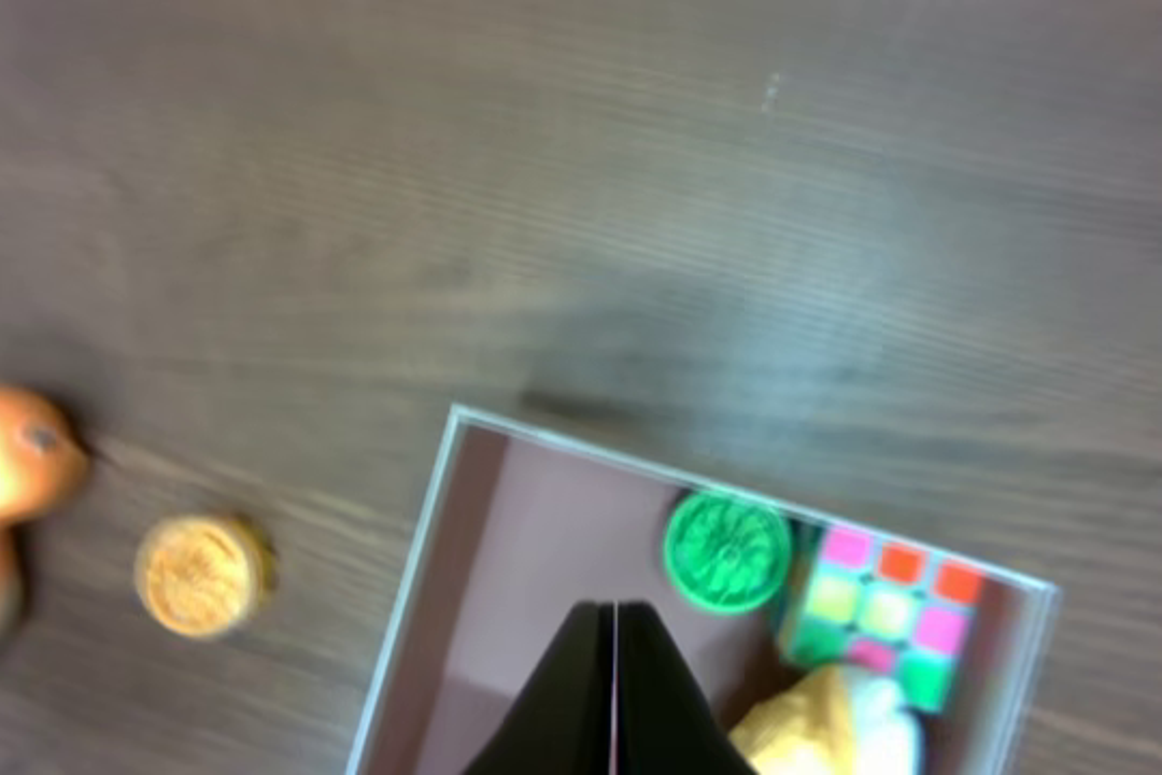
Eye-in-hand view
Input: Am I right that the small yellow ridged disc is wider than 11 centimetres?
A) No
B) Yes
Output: A
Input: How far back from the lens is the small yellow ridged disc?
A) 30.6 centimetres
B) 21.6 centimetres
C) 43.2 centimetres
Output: A
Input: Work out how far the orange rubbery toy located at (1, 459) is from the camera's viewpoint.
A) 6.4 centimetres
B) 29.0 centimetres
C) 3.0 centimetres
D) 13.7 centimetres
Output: B
